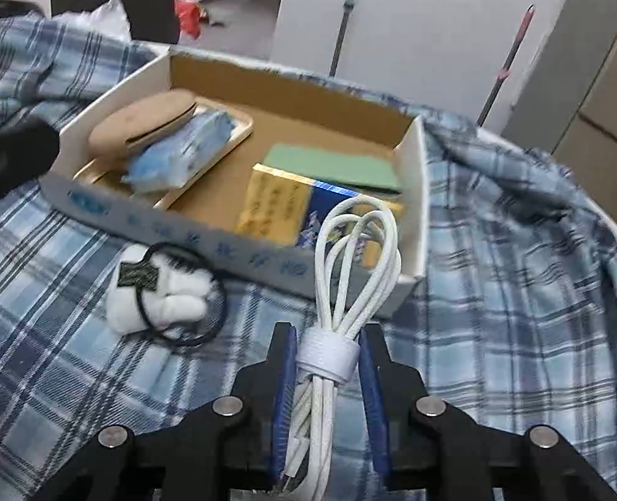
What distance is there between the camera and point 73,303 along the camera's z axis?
179 millimetres

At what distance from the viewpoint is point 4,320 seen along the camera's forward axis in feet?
0.524

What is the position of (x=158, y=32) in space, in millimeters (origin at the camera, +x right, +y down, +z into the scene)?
(-465, -660, 951)

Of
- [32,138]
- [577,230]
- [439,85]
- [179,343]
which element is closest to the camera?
[32,138]

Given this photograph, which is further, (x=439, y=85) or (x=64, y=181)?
(x=439, y=85)

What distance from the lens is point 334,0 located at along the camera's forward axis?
1113mm

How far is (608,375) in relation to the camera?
195mm

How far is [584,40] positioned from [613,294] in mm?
965

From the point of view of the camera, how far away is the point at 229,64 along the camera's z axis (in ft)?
0.999

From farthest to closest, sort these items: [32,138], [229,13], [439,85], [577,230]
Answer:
[229,13] → [439,85] → [577,230] → [32,138]

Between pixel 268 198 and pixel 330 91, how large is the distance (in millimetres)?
154

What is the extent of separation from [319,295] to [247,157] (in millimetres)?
186

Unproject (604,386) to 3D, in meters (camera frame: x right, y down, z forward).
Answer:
(0.206, 0.098, 0.192)

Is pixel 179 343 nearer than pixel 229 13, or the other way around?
pixel 179 343

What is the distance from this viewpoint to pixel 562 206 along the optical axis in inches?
10.51

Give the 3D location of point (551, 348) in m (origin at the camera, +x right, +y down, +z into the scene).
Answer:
(0.172, 0.071, 0.223)

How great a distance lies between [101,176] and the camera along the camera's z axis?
24.1 centimetres

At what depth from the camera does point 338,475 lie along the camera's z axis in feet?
0.505

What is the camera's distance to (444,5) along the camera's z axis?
1.024 meters

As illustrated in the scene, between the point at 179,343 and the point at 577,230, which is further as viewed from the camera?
the point at 577,230

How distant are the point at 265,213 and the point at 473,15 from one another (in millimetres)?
1269

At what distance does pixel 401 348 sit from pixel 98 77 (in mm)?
344

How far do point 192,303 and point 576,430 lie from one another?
0.250 m
